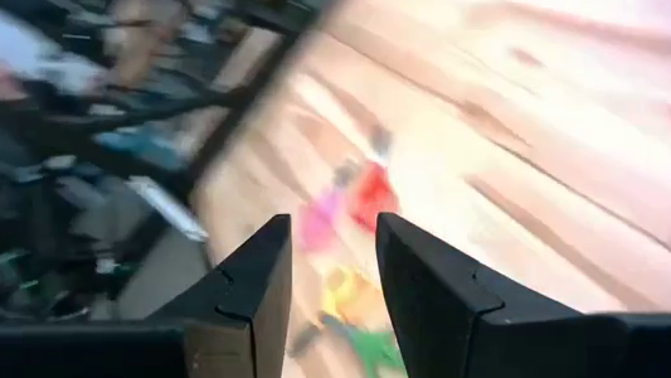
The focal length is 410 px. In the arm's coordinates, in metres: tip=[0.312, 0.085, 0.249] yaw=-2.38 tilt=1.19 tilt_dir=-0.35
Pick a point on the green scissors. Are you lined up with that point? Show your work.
Green scissors: pixel (373, 344)
Spot straight below the gripper: (631, 361)
Gap right in the image ≈ -0.184 m
Gap up in the image ≈ 0.036 m
Image right, in the arm's axes = (cos(yaw), sin(yaw)) = (cos(-2.38), sin(-2.38)) = (-0.724, -0.690)
Image up, in the arm's axes = (-sin(yaw), cos(yaw)) = (0.690, -0.724)
Move = gap right × image right + gap up × image up = -0.184 × (-0.724, -0.690) + 0.036 × (0.690, -0.724) = (0.158, 0.101) m
New position = tip + move = (0.312, 0.085) + (0.158, 0.101) = (0.470, 0.186) m
Distance to move = √(0.158² + 0.101²) = 0.188 m
Lined up (within 0.02 m)? 0.188 ≥ 0.02, so no
